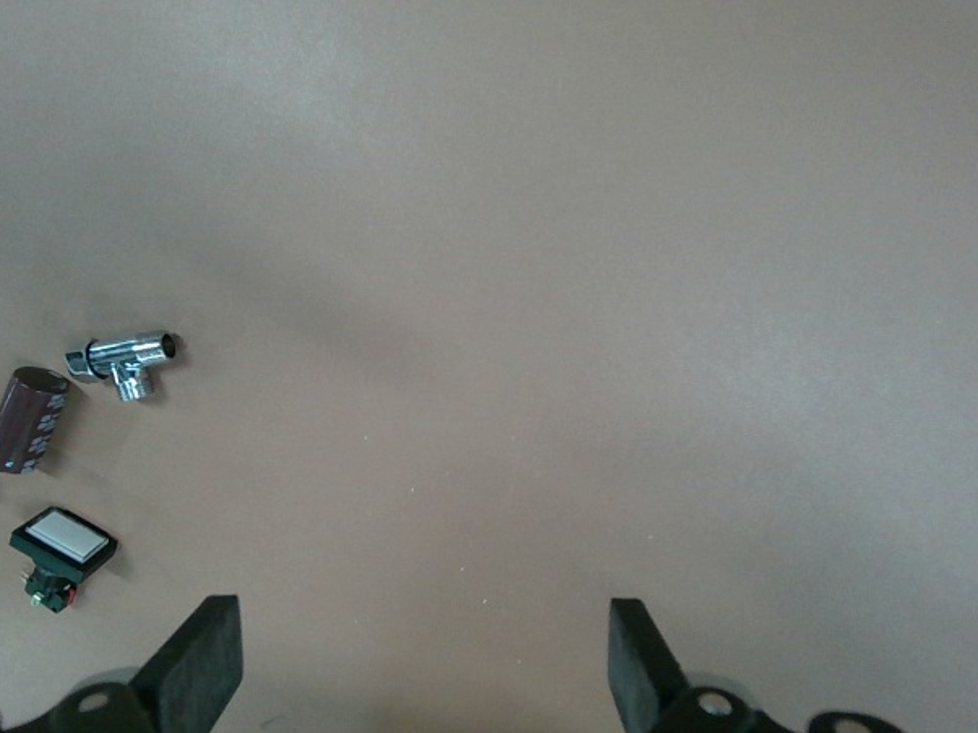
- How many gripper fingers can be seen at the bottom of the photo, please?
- Two gripper fingers.
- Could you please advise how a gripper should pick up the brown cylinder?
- Gently, across its curved sides.
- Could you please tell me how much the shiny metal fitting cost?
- Sorry, I can't tell its price from the photo.
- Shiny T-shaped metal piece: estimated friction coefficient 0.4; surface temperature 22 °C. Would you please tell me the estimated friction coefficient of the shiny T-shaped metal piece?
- 0.4
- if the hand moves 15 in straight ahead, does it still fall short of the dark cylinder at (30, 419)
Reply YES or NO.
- NO
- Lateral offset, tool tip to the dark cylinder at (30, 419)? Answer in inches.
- 9.7 in to the left
